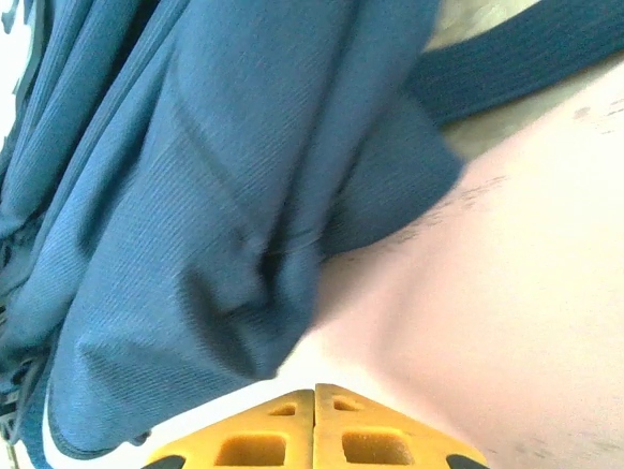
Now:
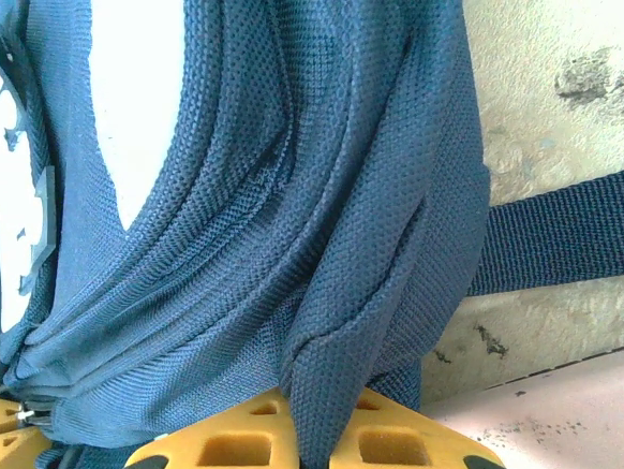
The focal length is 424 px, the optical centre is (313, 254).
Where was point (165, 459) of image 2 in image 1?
on the gripper
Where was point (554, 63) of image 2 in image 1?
out of view
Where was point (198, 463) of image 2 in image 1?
on the gripper
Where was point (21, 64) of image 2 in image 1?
out of view
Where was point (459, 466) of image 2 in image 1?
on the gripper
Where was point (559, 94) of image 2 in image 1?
out of view
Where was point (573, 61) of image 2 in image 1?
out of view
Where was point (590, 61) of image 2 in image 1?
out of view
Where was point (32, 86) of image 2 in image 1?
out of view
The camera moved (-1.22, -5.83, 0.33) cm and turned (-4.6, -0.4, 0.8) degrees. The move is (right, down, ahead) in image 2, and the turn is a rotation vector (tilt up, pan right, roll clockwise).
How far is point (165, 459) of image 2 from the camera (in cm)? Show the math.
Same point in image 1: it moves with the camera, so can't triangulate
Depth ≈ 6.3 cm
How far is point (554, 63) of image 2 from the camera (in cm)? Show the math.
Same point in image 1: out of view, so can't triangulate
Depth ≈ 11.0 cm
